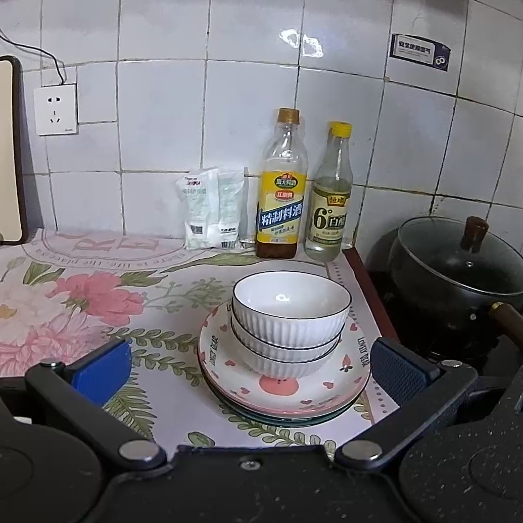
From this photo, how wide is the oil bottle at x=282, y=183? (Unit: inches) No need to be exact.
The real-world width of the oil bottle at x=282, y=183 is close to 3in.
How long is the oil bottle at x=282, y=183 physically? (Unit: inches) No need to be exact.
Along its longest axis, the oil bottle at x=282, y=183 measures 10in.
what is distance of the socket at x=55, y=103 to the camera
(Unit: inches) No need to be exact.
The socket at x=55, y=103 has a depth from the camera of 23in.
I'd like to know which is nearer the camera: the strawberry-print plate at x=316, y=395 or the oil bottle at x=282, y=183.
Comparing how far the strawberry-print plate at x=316, y=395 and the oil bottle at x=282, y=183 are from the camera, the nearer is the strawberry-print plate.
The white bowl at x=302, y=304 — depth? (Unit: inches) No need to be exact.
The white bowl at x=302, y=304 is at a depth of 16in.
